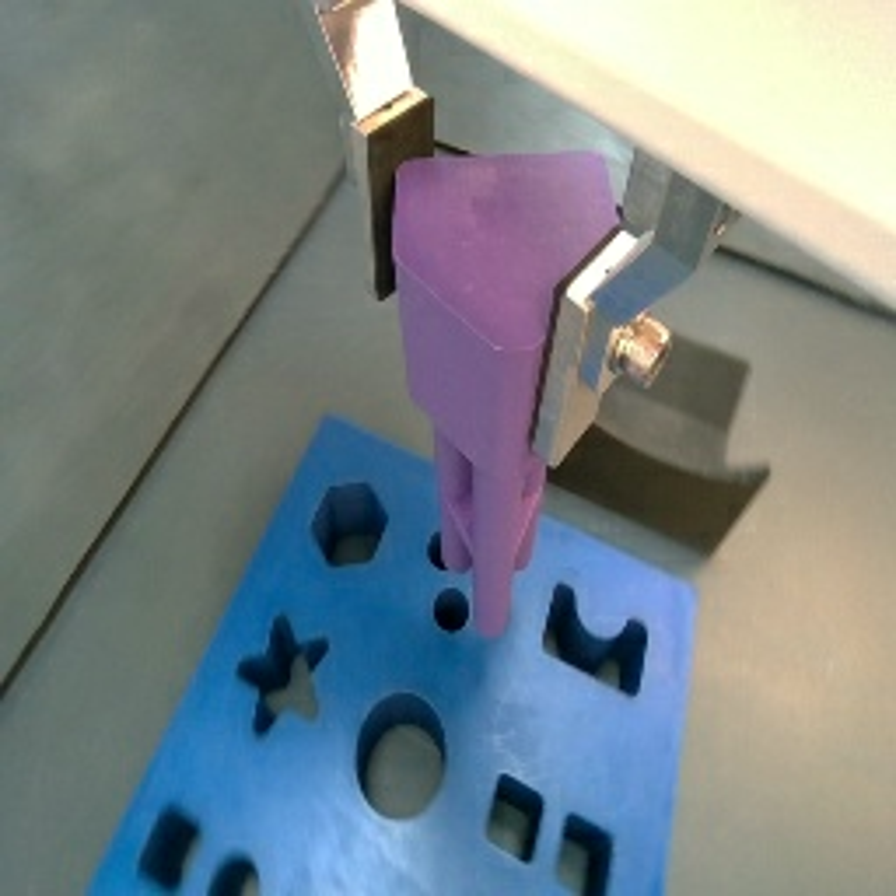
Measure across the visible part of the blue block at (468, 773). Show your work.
Physical span ≈ 22.6 cm
Edge pixels: (208, 652), (662, 863)
Span in pixels = sqrt((662 - 208)^2 + (863 - 652)^2) = 501 px
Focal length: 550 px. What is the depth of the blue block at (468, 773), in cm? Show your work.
Distance = focal length * physical span / span in pixels = 550 * 22.6 / 501 = 24.8 cm
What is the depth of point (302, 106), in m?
0.474
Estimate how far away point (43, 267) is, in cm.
31.1
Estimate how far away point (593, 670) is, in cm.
31.5
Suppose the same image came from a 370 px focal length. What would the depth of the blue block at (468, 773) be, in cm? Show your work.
Distance = focal length * physical span / span in pixels = 370 * 22.6 / 501 = 16.7 cm
